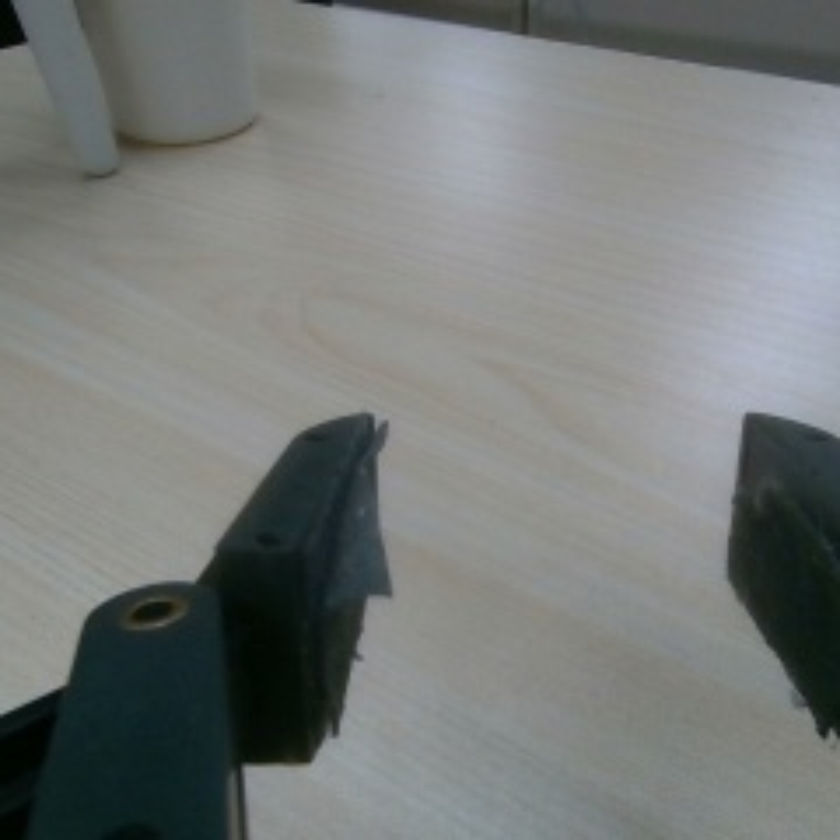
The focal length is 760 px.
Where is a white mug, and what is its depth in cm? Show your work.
Position in the image: (148, 75)
Edge pixels: (47, 87), (250, 87)
Apparent size = 250 - 47 = 203 px
Real size ≈ 8.9 cm
Distance = focal length · real size / apparent size = 760 · 8.9 / 203 = 33.3 cm
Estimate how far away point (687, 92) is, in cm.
42.7
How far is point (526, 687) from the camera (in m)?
0.15
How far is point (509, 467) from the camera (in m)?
0.20
